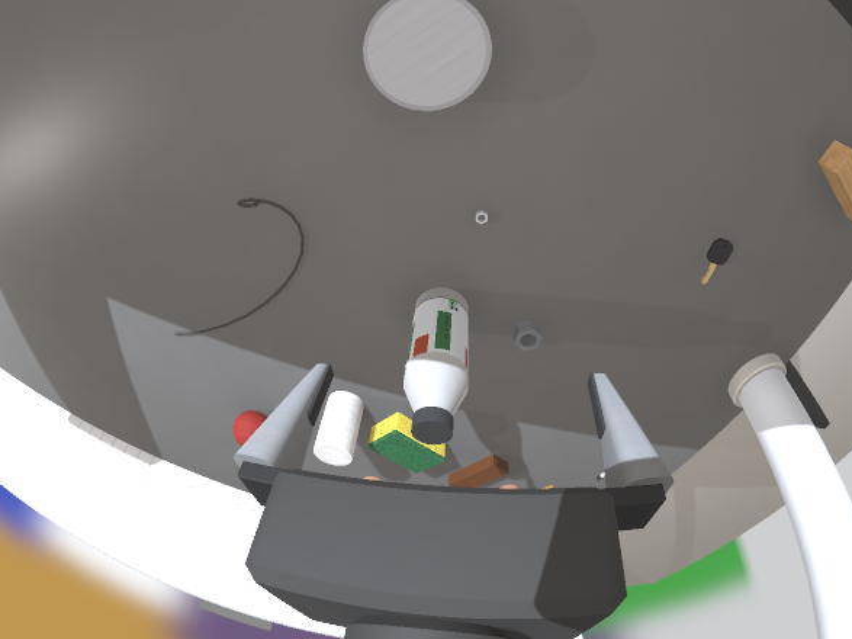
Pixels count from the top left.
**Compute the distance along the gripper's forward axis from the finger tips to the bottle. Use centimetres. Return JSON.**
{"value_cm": 11.1}

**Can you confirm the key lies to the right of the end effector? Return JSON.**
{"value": true}

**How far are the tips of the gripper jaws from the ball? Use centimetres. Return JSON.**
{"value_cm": 44.3}

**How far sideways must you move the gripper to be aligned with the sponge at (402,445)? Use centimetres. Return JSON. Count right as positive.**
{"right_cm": -8.4}

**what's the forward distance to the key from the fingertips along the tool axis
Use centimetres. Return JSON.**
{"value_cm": 21.8}

